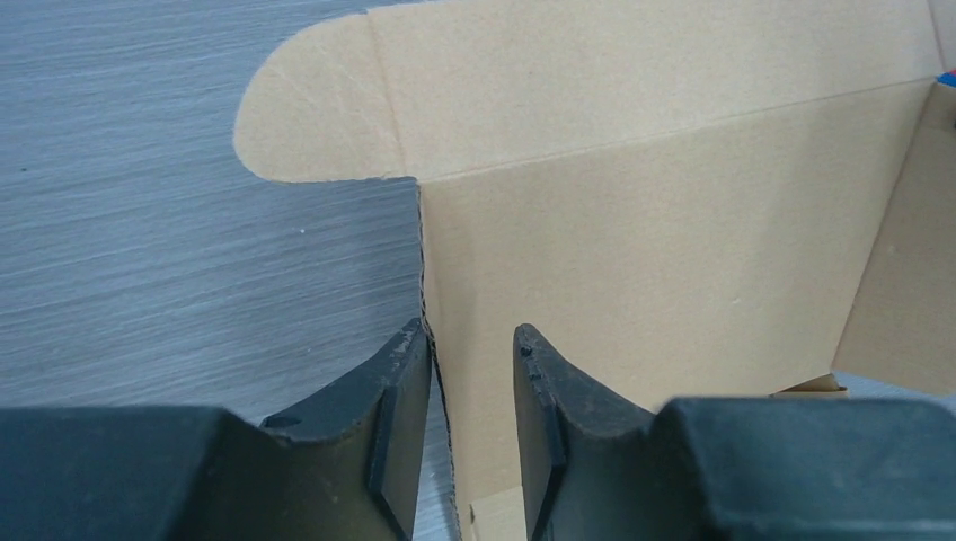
Question: The plain brown corrugated cardboard box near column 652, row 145 within 5 cm of the fingers' ends? Return a boolean.
Answer: false

